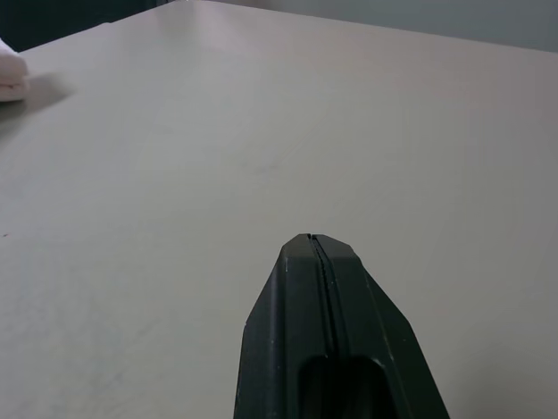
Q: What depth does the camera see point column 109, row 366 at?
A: I'd estimate 0.168 m.
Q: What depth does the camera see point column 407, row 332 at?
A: I'd estimate 0.064 m.
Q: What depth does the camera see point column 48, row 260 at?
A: I'd estimate 0.222 m.
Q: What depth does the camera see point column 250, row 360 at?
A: I'd estimate 0.061 m.
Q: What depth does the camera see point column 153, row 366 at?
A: I'd estimate 0.165 m.
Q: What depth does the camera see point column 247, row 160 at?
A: I'd estimate 0.291 m.
